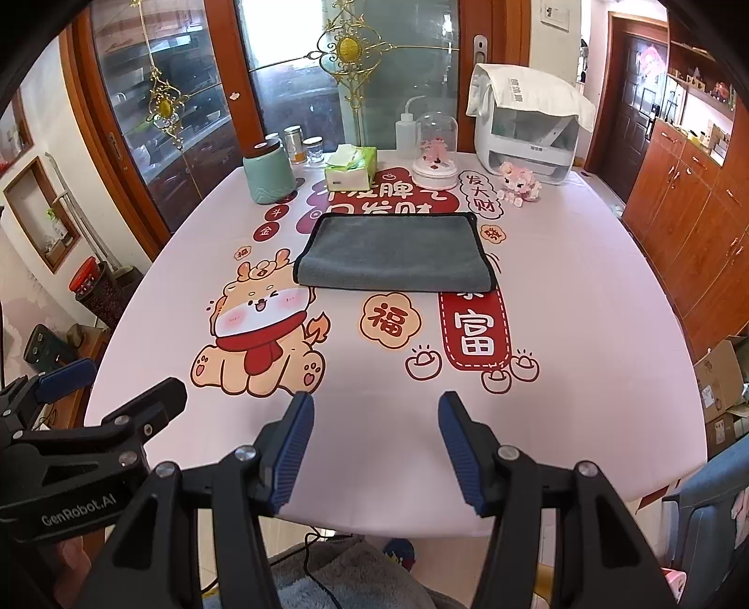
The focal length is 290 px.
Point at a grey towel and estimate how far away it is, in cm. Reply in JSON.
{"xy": [404, 252], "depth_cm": 44.3}
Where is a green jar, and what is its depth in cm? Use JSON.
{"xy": [271, 180], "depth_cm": 54.8}
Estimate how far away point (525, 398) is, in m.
0.30
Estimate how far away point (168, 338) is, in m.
0.39
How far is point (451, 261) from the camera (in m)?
0.42
